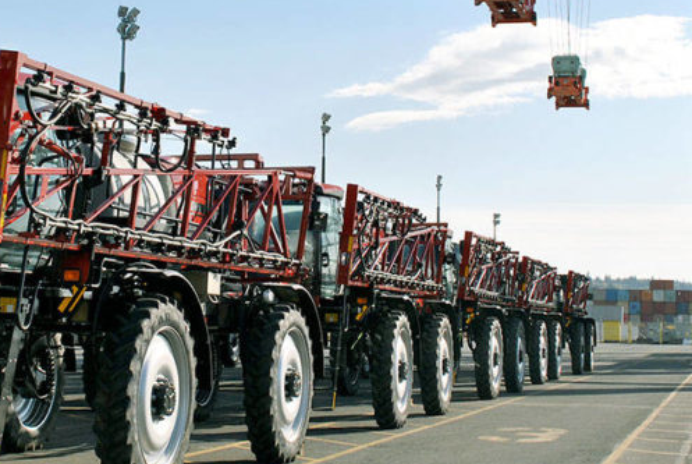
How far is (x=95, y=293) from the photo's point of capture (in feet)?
28.6

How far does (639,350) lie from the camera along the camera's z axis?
68.3 meters

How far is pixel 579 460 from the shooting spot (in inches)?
491

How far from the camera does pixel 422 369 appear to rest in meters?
17.2

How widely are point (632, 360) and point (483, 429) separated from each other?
34829 millimetres

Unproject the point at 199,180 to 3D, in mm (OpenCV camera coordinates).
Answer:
(-1449, -509, 10556)

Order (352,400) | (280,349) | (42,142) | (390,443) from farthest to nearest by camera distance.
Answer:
(352,400), (390,443), (280,349), (42,142)

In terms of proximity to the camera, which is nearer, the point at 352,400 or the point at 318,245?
the point at 318,245

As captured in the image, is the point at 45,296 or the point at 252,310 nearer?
the point at 45,296

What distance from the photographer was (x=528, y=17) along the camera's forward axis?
129 feet

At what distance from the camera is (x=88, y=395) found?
8.98 metres

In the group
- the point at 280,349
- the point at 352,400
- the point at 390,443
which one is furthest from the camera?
the point at 352,400

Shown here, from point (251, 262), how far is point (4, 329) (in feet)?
12.3

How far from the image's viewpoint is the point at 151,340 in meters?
8.51

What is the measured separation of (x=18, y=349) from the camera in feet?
25.4

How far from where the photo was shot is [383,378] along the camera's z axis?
14.9 metres

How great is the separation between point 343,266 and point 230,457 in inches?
151

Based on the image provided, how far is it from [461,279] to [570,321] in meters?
15.1

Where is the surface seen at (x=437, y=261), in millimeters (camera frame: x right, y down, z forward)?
(1597, 500, 19074)

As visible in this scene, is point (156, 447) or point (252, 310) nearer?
point (156, 447)

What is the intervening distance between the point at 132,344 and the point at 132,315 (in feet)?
1.06

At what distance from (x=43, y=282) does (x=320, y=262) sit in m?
6.63

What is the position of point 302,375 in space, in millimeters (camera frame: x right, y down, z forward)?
(-470, 1522, 11606)
